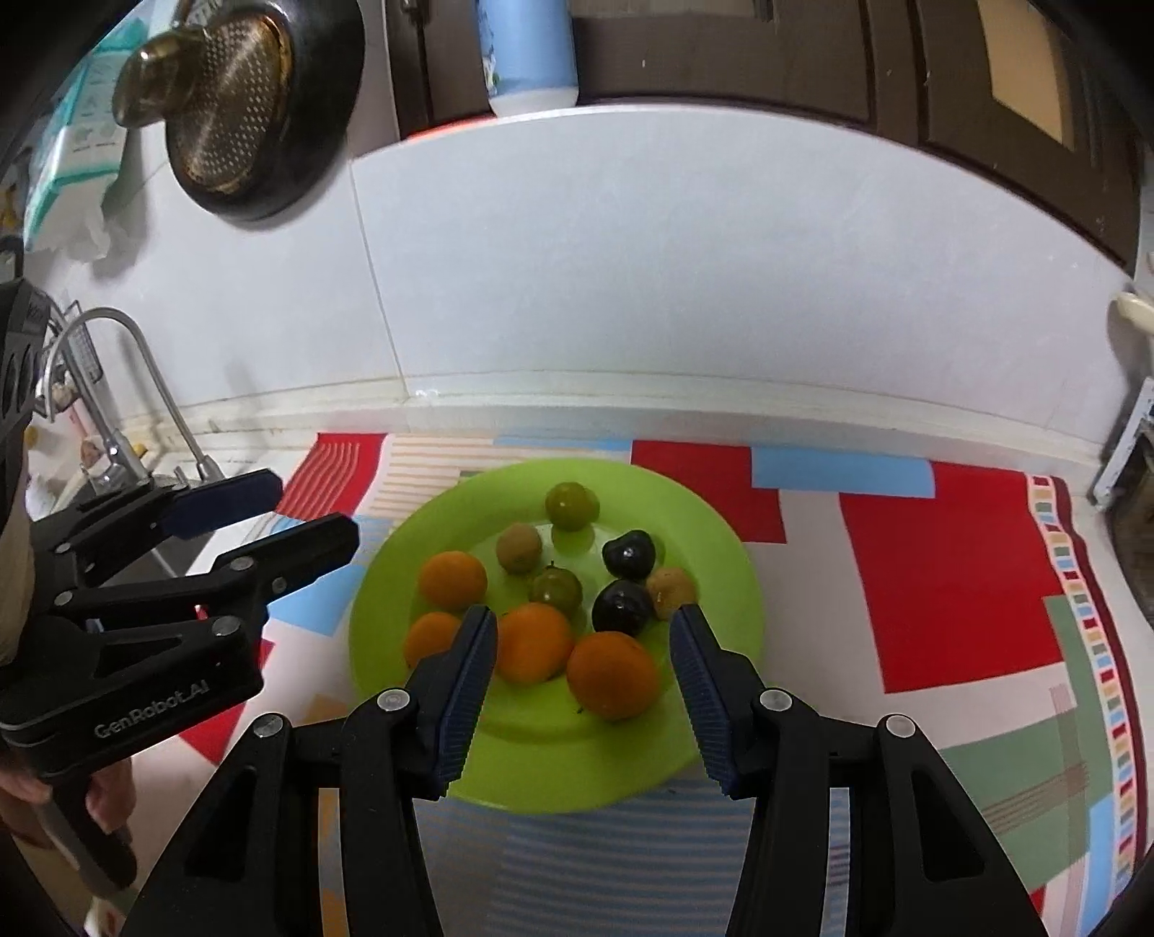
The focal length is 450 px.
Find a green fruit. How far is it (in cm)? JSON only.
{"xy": [570, 505], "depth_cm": 26.6}
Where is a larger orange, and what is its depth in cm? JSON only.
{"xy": [451, 580], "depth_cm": 22.4}
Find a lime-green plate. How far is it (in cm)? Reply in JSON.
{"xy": [539, 756], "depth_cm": 17.0}
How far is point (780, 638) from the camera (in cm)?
21.4
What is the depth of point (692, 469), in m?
0.30
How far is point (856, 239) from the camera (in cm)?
20.6
